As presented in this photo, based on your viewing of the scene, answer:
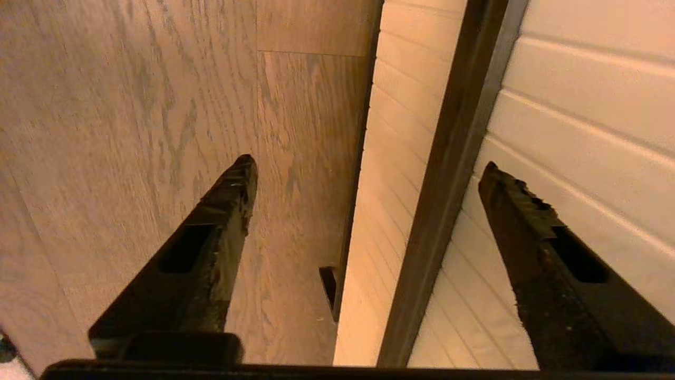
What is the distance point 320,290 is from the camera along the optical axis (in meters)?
0.606

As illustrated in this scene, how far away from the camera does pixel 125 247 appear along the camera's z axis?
452mm

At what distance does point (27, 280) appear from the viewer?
17.13 inches

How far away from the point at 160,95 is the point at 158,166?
0.087 metres

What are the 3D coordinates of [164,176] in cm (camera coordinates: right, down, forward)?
(-21.6, -1.8, 41.7)

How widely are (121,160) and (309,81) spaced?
23.9cm

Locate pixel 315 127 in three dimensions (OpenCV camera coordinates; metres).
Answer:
(-0.031, -0.082, 0.442)

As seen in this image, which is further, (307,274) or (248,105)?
(307,274)

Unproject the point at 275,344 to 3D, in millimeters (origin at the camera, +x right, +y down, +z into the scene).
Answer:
(-125, 296, 650)

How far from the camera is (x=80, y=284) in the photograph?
46.2cm

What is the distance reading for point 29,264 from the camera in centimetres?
42.5

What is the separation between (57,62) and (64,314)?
0.359 metres

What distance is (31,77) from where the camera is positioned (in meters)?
0.328

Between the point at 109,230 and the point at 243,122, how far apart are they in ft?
0.742

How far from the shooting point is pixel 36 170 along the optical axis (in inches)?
14.60

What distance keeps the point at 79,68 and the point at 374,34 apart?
0.315m

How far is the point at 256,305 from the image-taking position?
580 mm

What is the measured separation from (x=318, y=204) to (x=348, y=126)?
0.414ft

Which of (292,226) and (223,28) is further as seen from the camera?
(292,226)

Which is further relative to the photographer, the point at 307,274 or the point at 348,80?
the point at 307,274

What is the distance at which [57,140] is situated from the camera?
36.2 cm
